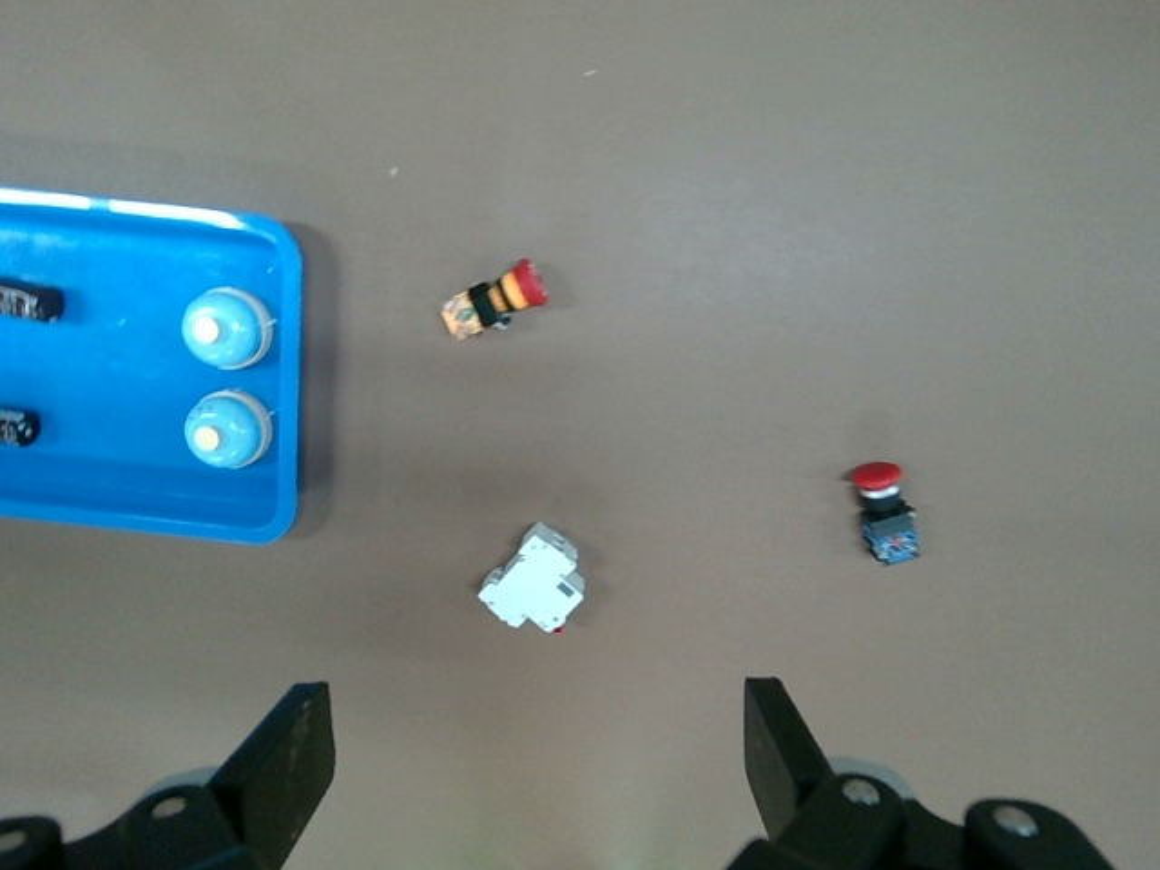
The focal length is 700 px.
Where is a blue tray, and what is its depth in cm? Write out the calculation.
Position in the image: (111, 379)
Endpoints: (144, 529), (152, 203)
Apparent size = √((152 − 144)² + (529 − 203)²) = 326 px
Actual size ≈ 26.5 cm
Depth = focal length × actual size ÷ apparent size = 700 × 26.5 ÷ 326 = 56.9 cm
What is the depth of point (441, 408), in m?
0.58
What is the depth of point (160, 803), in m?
0.10
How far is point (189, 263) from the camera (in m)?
0.56
